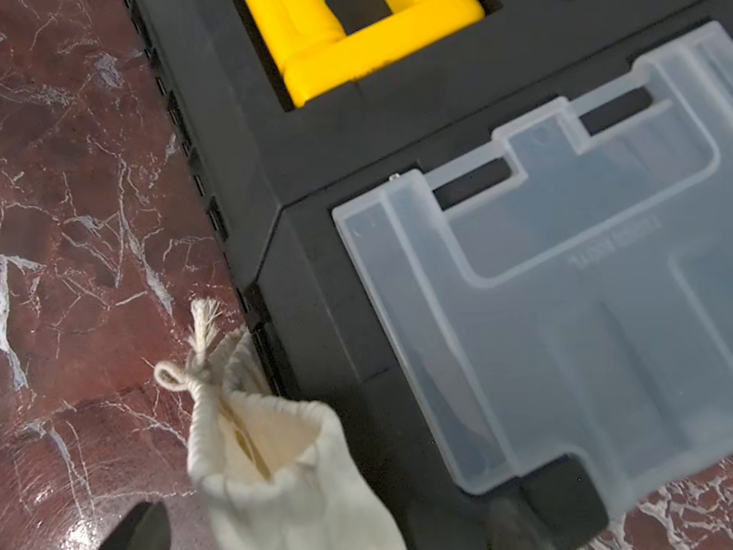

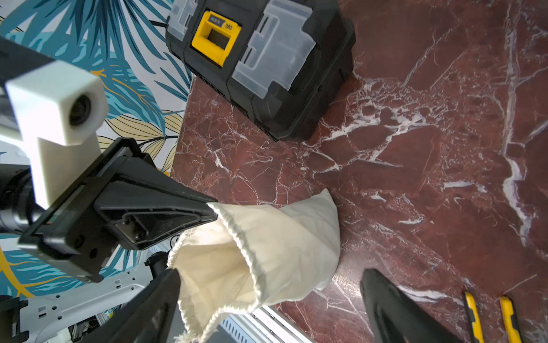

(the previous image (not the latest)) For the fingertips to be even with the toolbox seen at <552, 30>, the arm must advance 4.3 inches.
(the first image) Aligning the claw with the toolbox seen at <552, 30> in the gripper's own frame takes 2.8 inches right and 2.8 inches up.
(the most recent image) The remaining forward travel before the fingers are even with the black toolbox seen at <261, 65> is 10.6 inches.
